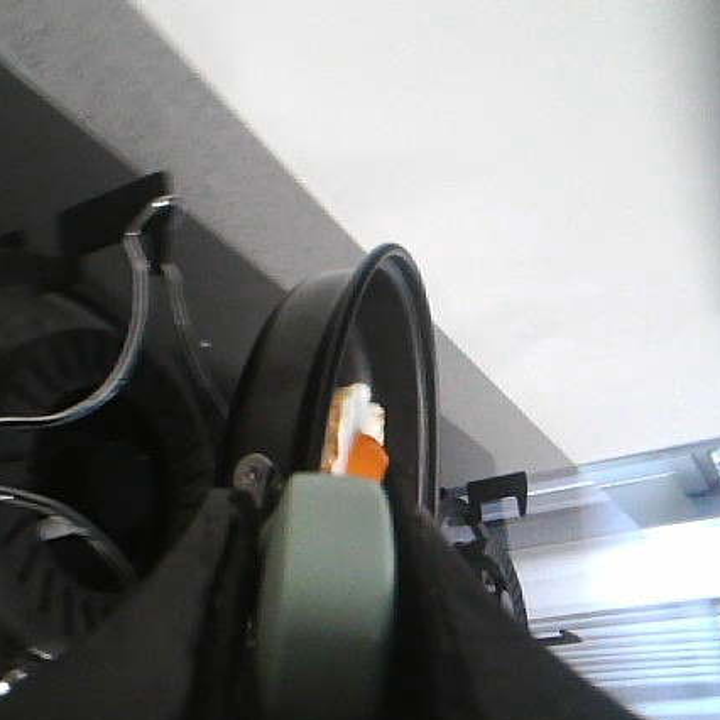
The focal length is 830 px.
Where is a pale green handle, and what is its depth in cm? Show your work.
Location: (318, 626)
Edges: (258, 615), (391, 625)
Size in pixels = √((391 − 258)² + (625 − 615)²) = 133 px
Physical size ≈ 1.6 cm
Depth = focal length × physical size / size in pixels = 830 × 1.6 / 133 = 10.0 cm
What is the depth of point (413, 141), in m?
0.53
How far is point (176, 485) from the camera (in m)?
0.32
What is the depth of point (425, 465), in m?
0.30
